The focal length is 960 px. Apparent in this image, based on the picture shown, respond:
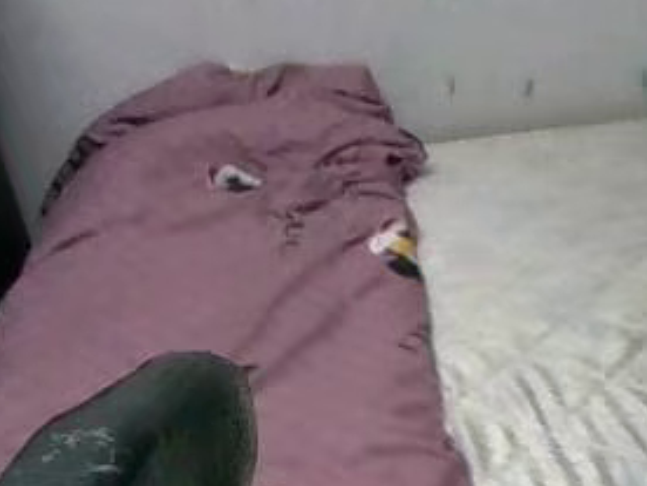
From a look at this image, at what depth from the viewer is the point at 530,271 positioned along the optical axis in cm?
99.4

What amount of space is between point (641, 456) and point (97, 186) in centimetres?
78.2

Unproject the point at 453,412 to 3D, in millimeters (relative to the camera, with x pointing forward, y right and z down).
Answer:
(779, 107, 140)

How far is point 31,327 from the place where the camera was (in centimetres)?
100.1

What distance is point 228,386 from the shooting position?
99mm

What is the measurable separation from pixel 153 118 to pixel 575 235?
23.72 inches

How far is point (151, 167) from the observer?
1.246 metres

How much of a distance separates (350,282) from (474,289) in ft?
0.419

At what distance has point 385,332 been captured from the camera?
879 millimetres

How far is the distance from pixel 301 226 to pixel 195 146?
23.6 centimetres

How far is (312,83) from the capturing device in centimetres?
136.2

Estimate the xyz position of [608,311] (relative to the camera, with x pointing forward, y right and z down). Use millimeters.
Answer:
(887, 272, 64)

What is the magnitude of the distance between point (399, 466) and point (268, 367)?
0.638ft

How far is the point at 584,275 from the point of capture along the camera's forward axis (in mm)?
963

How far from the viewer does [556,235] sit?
1.066 meters

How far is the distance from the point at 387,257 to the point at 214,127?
380mm

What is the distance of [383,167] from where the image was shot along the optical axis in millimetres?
1228

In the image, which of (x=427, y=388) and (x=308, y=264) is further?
(x=308, y=264)

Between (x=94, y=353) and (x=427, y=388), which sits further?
(x=94, y=353)

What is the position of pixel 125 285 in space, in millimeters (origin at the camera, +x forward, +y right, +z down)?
(1033, -199, 46)
